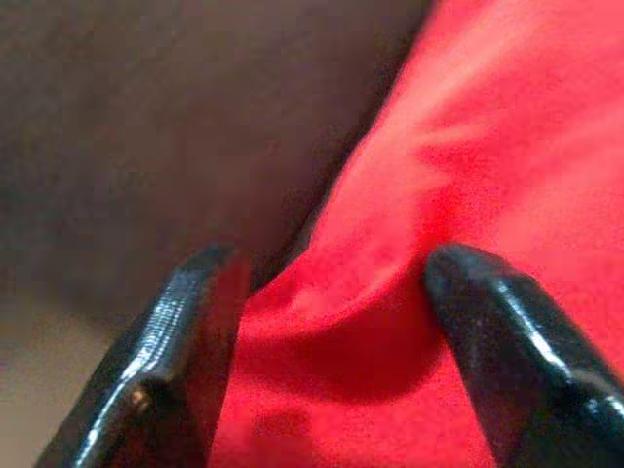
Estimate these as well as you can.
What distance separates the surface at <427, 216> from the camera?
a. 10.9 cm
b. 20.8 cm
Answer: a
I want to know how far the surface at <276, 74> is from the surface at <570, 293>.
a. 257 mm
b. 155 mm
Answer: b
